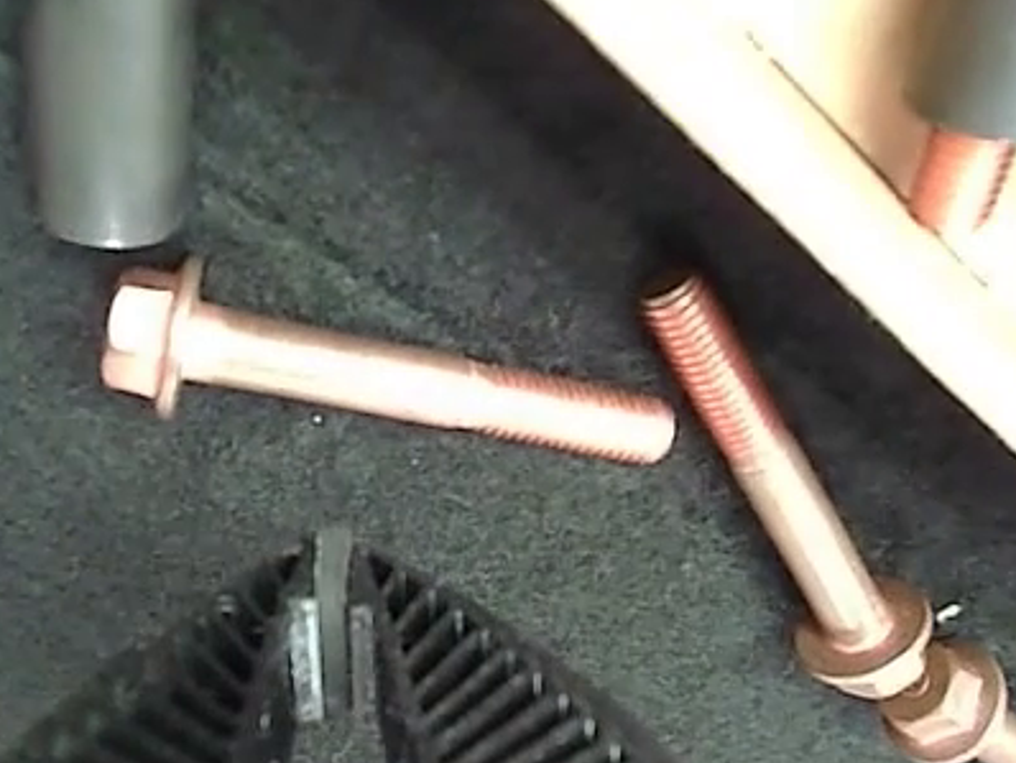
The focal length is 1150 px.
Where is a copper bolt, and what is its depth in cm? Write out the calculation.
Location: (963, 172)
Endpoints: (939, 235), (975, 137)
Span in pixels = sqrt((975 - 939)^2 + (235 - 137)^2) = 104 px
Real span: about 1.1 cm
Distance = focal length * real span / span in pixels = 1150 * 1.1 / 104 = 12.2 cm
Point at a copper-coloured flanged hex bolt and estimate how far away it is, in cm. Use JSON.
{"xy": [174, 338], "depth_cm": 13.8}
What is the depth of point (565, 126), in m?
0.133
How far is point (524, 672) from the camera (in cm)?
10.6
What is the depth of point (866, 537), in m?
0.162
